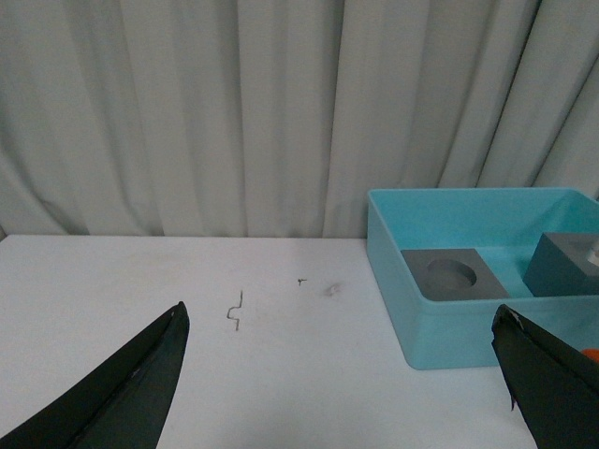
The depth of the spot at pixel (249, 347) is 0.418 metres.
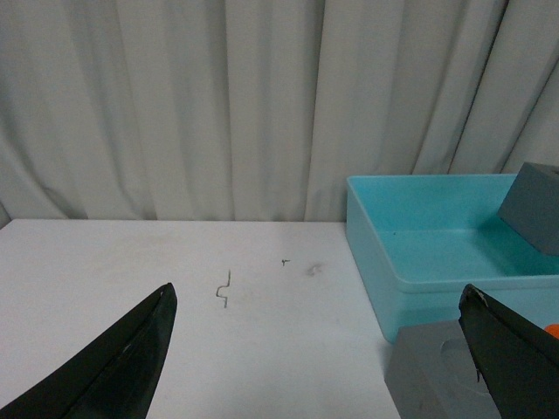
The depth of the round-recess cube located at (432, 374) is 0.271 metres.
